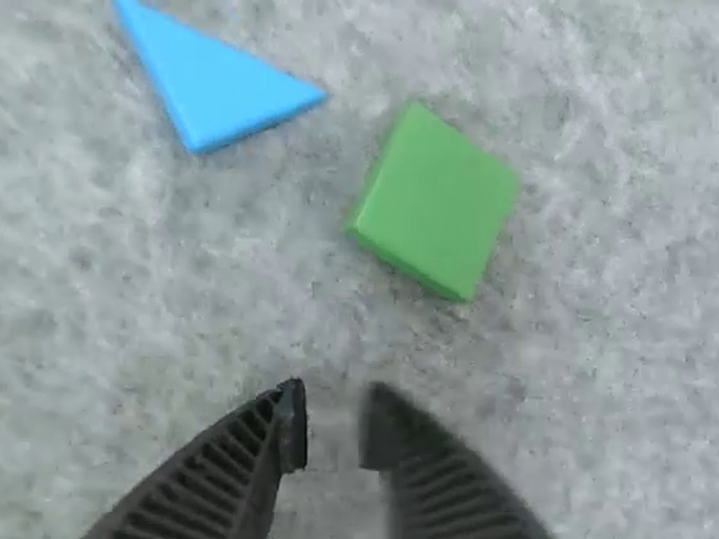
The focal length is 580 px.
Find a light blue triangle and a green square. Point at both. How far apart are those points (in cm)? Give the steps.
Light blue triangle: at (216, 85), depth ≈ 12.5 cm
Green square: at (433, 200), depth ≈ 14.0 cm
Gap in the image plane ≈ 5.4 cm
Depth gap = 14.0 - 12.5 = 1.5 cm
Total distance = √(gap in the image plane² + depth gap²) = √(5.4² + 1.5²) = 5.6 cm
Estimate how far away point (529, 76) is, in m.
0.162
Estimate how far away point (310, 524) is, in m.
0.137
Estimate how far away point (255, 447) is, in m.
0.108
